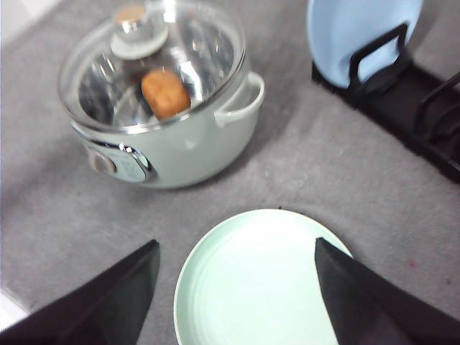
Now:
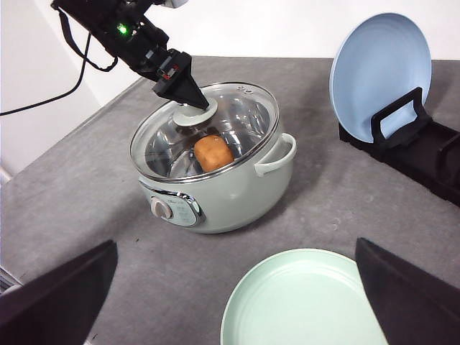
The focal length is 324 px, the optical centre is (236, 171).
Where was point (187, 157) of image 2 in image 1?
[134, 96]
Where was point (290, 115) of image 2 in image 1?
[257, 46]
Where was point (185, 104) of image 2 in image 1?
[127, 28]
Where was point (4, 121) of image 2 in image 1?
out of view
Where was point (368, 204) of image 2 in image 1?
[337, 158]
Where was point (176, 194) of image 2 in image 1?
[119, 147]
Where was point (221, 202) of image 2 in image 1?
[173, 157]
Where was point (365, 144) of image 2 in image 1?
[340, 88]
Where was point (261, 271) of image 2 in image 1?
[220, 233]
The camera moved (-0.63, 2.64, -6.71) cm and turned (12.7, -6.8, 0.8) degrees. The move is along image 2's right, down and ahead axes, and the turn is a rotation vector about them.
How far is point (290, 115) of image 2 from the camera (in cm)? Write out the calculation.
In image 1: (257, 46)
Lens distortion: small
Corrected for the turn = (257, 46) rotated by (-12.7, 6.8, -0.8) degrees = (293, 122)
Parallax in y = 122 − 115 = 7 px, too small to triangulate
Depth by eye ≈ 69.9 cm
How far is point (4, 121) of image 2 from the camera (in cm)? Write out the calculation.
In image 1: out of view, so can't triangulate
Depth by eye ≈ 131.6 cm
